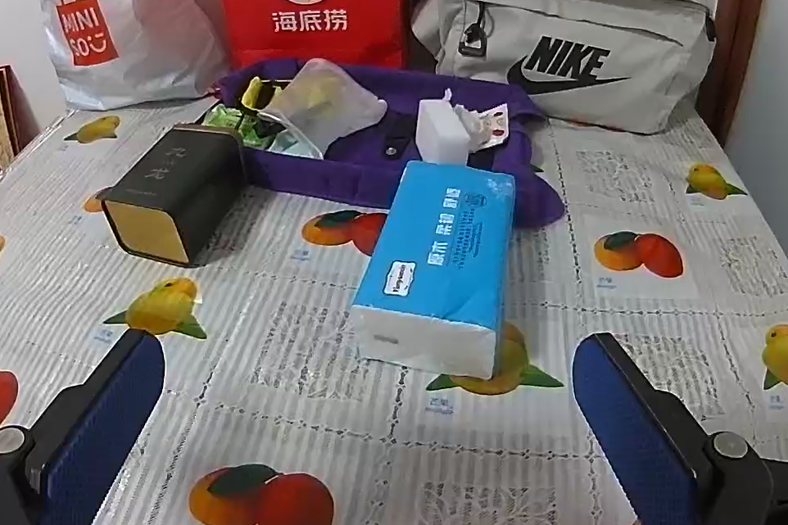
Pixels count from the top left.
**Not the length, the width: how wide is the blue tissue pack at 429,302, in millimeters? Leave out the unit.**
85

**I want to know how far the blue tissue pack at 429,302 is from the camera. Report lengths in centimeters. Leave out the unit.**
29.0

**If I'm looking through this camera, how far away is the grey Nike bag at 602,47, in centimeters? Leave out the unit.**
50.7

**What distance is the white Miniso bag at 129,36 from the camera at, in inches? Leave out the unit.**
21.5

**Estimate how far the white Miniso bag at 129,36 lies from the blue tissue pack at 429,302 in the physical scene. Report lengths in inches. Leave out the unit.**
19.2

